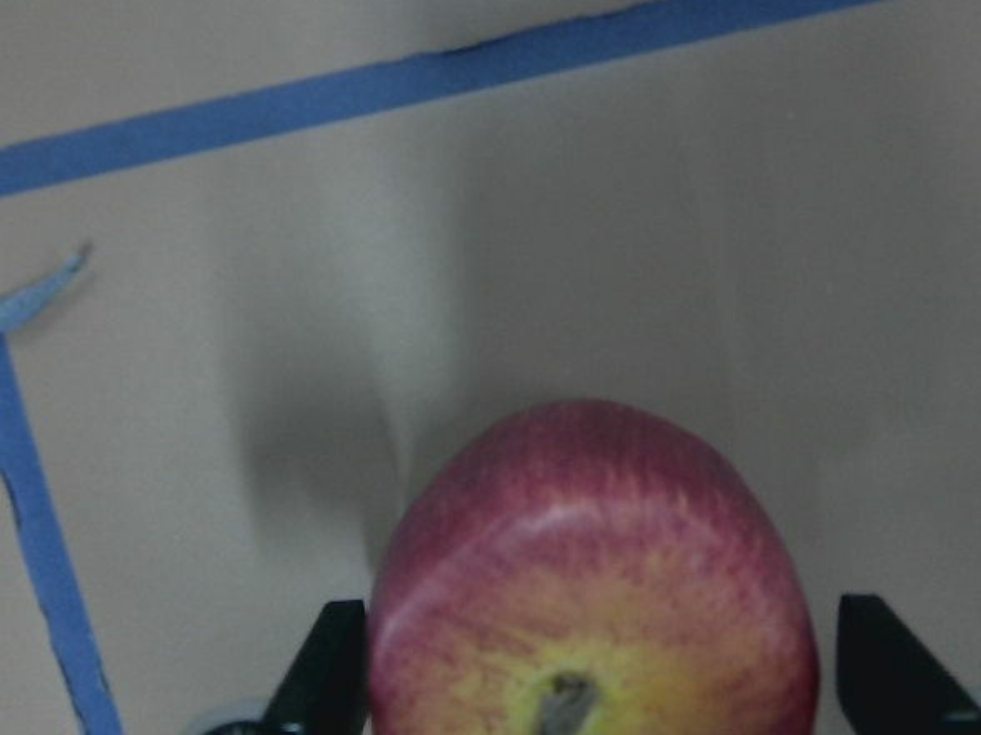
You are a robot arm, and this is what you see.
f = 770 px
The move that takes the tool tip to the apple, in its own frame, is 4 mm left, 21 mm up and 31 mm back.
